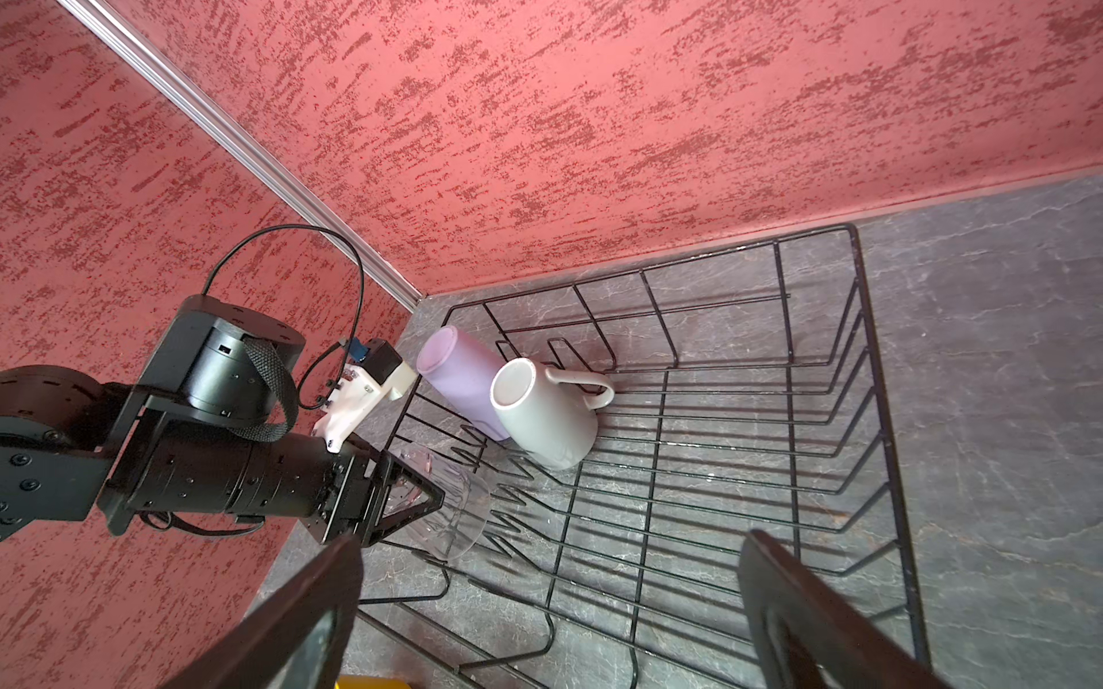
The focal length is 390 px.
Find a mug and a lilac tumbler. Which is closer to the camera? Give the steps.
Mug: at (546, 412), depth ≈ 35.8 cm
Lilac tumbler: at (457, 364), depth ≈ 40.9 cm
Depths: 35.8 < 40.9
Answer: mug
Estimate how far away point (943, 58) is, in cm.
31.4
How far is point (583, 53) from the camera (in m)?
0.393
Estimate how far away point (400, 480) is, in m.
0.332
